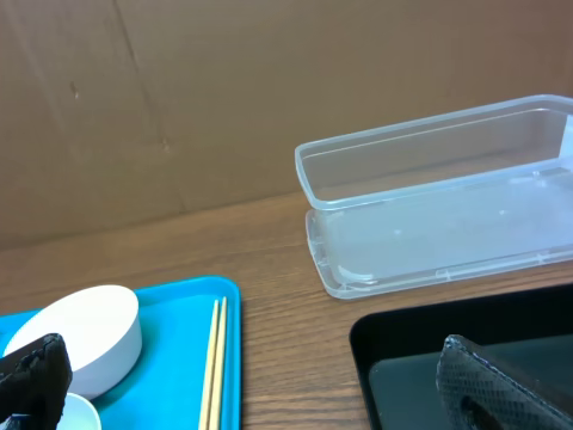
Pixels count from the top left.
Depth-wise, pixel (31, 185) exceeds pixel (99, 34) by 9.1cm.
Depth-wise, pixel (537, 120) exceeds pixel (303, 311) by 12.0cm.
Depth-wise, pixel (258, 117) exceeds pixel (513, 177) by 24.1cm.
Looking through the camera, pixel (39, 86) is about 52.9cm away.
